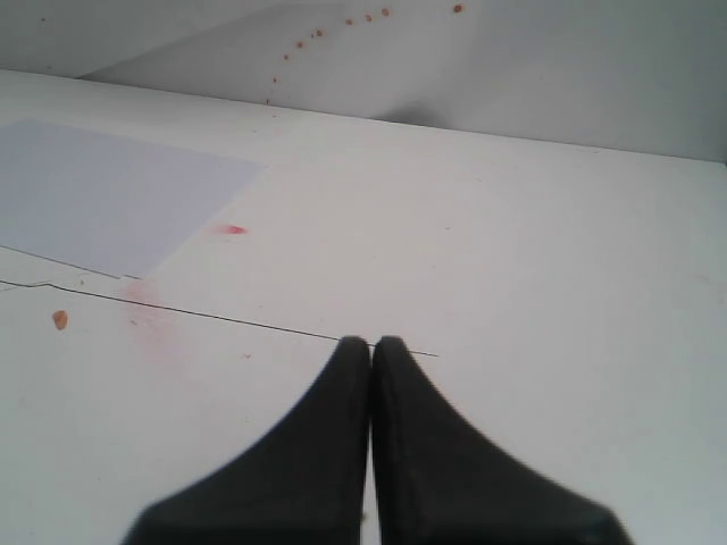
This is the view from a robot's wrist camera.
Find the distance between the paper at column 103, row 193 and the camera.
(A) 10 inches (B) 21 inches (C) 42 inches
(B) 21 inches

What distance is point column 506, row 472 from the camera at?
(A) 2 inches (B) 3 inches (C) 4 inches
(B) 3 inches

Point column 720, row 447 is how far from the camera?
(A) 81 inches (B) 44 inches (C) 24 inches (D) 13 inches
(D) 13 inches

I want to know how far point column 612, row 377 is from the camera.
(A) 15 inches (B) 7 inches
(A) 15 inches

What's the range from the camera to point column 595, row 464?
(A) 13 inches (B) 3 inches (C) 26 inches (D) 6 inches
(A) 13 inches

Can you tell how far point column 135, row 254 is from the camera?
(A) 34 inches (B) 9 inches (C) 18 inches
(C) 18 inches

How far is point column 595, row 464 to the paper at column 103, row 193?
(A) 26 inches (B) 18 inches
(B) 18 inches

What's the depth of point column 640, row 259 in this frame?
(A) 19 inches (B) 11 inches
(A) 19 inches

